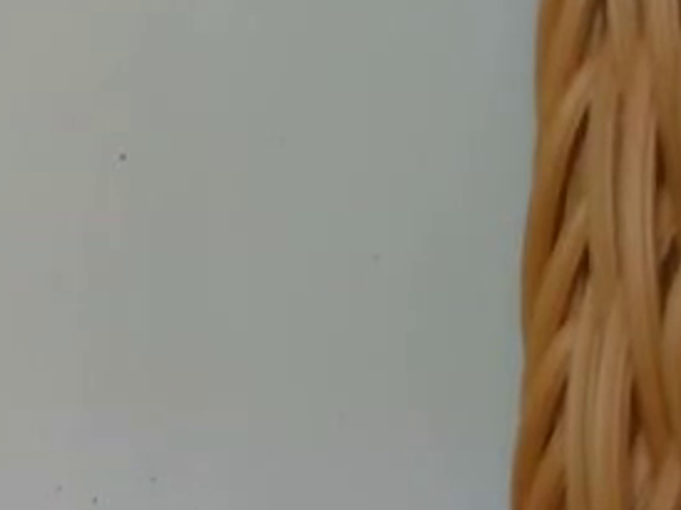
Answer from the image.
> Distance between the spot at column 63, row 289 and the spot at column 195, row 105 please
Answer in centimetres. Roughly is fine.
4 centimeters
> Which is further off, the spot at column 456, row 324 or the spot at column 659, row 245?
the spot at column 456, row 324
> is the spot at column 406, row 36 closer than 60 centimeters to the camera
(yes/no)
yes
